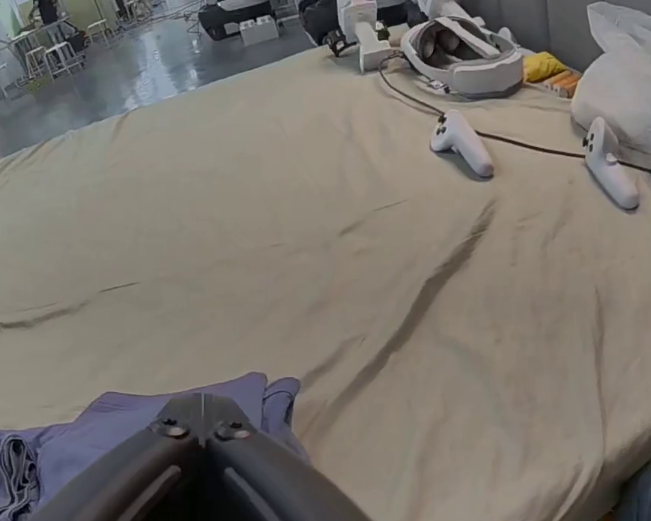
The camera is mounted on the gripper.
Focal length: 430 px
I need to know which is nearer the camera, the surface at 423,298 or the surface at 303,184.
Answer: The surface at 423,298.
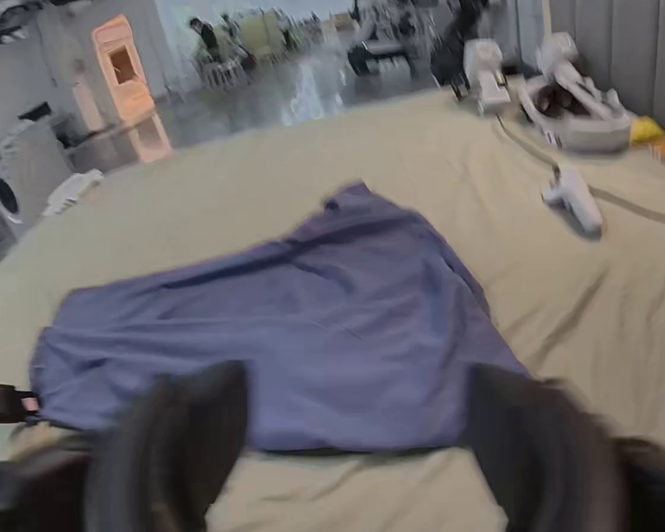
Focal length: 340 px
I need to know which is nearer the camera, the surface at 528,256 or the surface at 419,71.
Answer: The surface at 528,256.
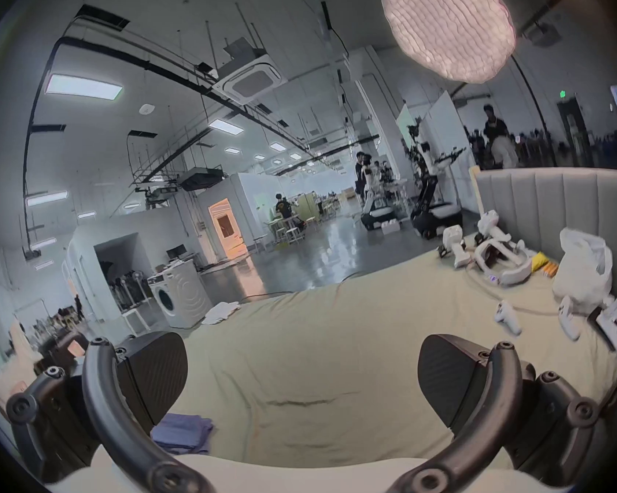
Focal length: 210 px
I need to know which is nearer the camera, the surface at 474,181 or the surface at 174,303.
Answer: The surface at 474,181.
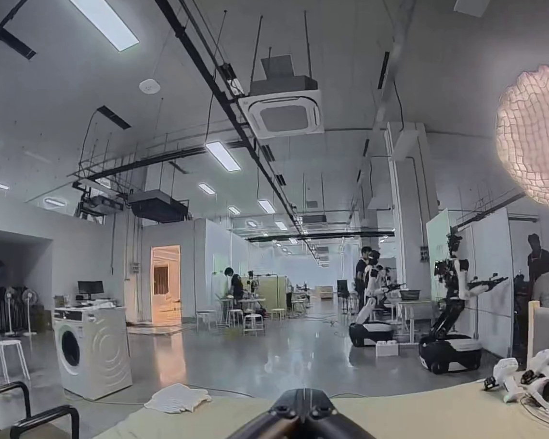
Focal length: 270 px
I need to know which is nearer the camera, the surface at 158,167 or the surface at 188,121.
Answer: The surface at 188,121.
